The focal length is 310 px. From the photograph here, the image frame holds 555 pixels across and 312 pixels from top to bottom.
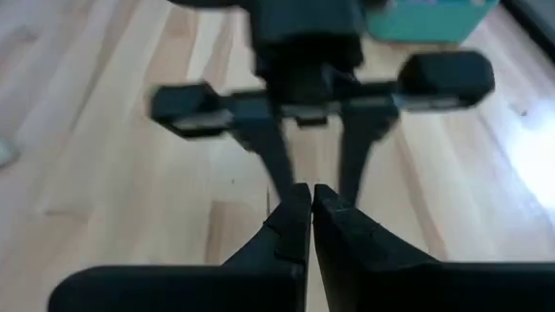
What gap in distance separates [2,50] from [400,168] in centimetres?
43.4

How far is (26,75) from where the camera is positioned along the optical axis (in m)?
0.33

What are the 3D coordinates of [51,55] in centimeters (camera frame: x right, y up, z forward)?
(-24.7, 11.0, 34.6)

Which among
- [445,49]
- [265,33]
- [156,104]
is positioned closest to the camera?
[265,33]

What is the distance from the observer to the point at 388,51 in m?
0.38

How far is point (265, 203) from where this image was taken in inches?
9.84

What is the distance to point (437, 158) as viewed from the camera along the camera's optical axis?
0.932ft

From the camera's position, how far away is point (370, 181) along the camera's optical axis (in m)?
0.27

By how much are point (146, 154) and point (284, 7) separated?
193 mm

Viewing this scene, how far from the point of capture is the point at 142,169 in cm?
26.4

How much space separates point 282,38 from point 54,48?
34.0 centimetres

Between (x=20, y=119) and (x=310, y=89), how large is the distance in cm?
28.0

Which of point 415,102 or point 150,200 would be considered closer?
point 415,102

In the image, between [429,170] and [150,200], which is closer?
[150,200]

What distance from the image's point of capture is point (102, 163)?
0.27 meters

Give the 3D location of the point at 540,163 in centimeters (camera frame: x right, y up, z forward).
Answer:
(24.7, -0.7, 28.6)

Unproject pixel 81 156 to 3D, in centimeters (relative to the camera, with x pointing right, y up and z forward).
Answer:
(-16.5, -0.1, 26.8)

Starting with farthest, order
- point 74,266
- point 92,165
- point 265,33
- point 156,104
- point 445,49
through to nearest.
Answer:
1. point 445,49
2. point 92,165
3. point 74,266
4. point 156,104
5. point 265,33

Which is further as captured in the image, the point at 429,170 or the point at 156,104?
the point at 429,170

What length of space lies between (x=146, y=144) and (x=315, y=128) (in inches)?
6.04

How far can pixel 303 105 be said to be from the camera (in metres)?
0.17

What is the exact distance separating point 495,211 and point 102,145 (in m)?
0.34

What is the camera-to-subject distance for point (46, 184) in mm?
250
